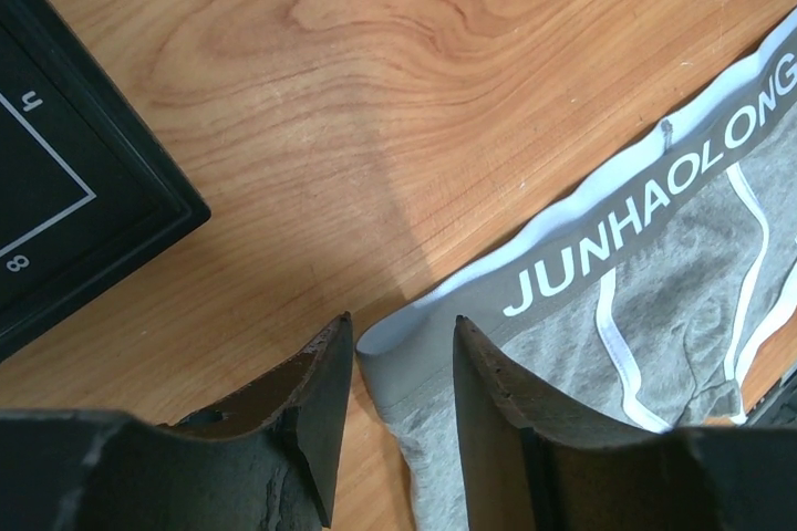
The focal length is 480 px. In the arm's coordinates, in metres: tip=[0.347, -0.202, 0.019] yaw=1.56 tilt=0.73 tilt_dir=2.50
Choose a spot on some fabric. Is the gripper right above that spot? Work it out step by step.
Fabric: pixel (630, 298)
Spot straight below the gripper: (386, 313)
Error right in the picture ~ 0.122 m
Error up in the picture ~ -0.015 m (measured parallel to the ground, though from here the point appears above the landing spot)
Picture right, in the arm's axes = (cos(yaw), sin(yaw)) = (cos(1.56), sin(1.56)) = (0.011, 1.000)
Picture up, in the arm's axes = (-sin(yaw), cos(yaw)) = (-1.000, 0.011)
Move = error right * picture right + error up * picture up = 0.122 * (0.011, 1.000) + (-0.015) * (-1.000, 0.011) = (0.016, 0.122) m
Target = tip + move = (0.347, -0.202) + (0.016, 0.122) = (0.363, -0.080) m
Length of the move = sqrt(0.016**2 + 0.122**2) = 0.123 m
Lined up (within 0.02 m)? 0.123 >= 0.02, so no
